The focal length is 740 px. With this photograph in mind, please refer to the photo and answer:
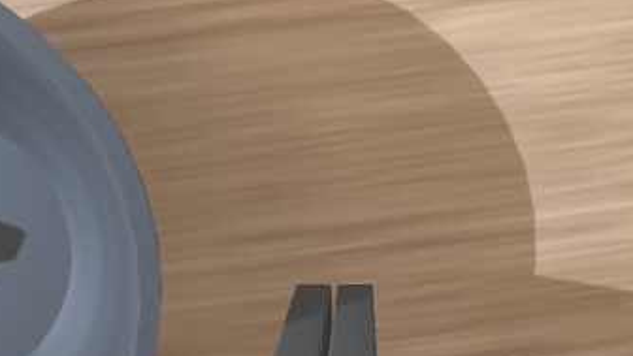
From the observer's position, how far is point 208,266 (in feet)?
0.47

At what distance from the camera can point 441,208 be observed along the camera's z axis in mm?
143

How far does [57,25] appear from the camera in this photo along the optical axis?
0.464ft

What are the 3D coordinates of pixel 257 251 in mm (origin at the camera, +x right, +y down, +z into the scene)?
(-11, 14, 144)

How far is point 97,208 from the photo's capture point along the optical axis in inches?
5.23

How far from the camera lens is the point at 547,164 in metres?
0.14

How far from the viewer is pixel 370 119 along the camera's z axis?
14.2 centimetres

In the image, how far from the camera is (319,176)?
0.468ft

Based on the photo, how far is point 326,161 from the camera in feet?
0.47

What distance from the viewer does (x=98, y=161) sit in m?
0.12
